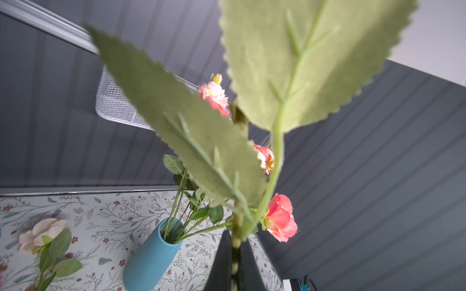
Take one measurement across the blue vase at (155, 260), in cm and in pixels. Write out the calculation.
Real span: about 8.5 cm
Edge pixels: (139, 248), (166, 269)
Span in the image = sqrt((166 - 139)^2 + (269 - 248)^2) = 34 px
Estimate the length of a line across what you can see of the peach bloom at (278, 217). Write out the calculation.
Real span: about 5.2 cm
Edge pixels: (264, 222), (292, 214)
Span in the image = sqrt((292 - 264)^2 + (222 - 214)^2) = 29 px
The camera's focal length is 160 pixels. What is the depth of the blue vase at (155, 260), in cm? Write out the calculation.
Distance from the camera = focal length * real span / span in the image = 160 * 8.5 / 34 = 40.0 cm
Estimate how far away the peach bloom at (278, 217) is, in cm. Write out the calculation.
Distance from the camera = focal length * real span / span in the image = 160 * 5.2 / 29 = 28.7 cm
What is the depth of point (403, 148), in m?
0.57
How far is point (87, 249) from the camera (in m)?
0.46
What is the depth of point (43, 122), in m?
0.42
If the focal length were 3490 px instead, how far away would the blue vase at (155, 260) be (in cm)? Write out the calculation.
Distance from the camera = focal length * real span / span in the image = 3490 * 8.5 / 34 = 872.5 cm
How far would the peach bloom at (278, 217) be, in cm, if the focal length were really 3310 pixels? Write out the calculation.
Distance from the camera = focal length * real span / span in the image = 3310 * 5.2 / 29 = 593.5 cm
